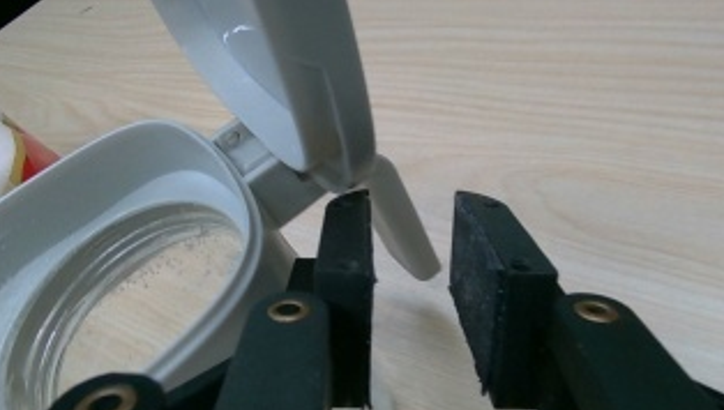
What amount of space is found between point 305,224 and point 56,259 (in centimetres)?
11.6

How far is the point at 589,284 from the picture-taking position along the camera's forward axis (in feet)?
0.575

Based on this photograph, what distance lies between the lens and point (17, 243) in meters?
0.124

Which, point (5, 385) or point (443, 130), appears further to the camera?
point (443, 130)

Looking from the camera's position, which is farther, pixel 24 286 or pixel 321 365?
pixel 24 286

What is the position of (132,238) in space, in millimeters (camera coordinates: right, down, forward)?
(-62, 9, 137)

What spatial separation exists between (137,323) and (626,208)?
0.209 meters

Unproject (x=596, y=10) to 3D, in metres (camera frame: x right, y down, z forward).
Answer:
(0.128, -0.107, 0.270)

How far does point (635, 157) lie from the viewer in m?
0.203

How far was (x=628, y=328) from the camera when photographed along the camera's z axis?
0.064 m

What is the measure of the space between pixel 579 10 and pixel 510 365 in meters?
0.257

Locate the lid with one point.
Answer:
(261, 28)

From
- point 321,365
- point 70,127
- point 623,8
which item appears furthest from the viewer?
point 70,127

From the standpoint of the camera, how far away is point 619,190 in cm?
19.5

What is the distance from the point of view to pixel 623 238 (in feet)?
0.599

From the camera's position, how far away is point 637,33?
0.817 ft

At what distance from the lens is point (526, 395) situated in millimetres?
78

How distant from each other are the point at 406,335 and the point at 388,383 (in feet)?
0.060
